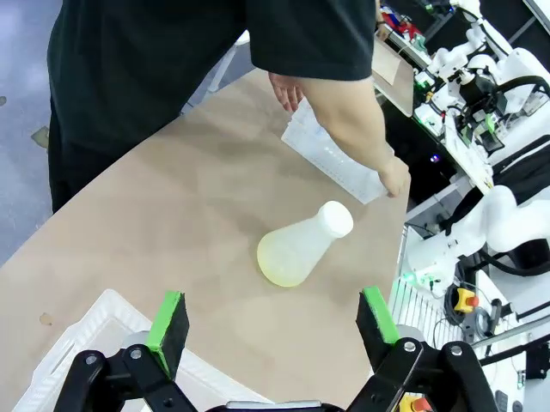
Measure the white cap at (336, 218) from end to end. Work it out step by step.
Actual span: about 5.1 cm
Opposite edges: (323, 205), (349, 231)
Apparent span = sqrt((349 - 323)^2 + (231 - 205)^2) = 37 px
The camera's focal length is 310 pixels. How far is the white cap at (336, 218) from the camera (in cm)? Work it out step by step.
Distance = focal length * actual span / apparent span = 310 * 5.1 / 37 = 42.7 cm
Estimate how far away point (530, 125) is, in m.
3.435
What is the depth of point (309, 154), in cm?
72.1
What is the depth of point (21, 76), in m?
1.399
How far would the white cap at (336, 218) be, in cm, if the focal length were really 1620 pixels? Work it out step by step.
Distance = focal length * actual span / apparent span = 1620 * 5.1 / 37 = 223.3 cm
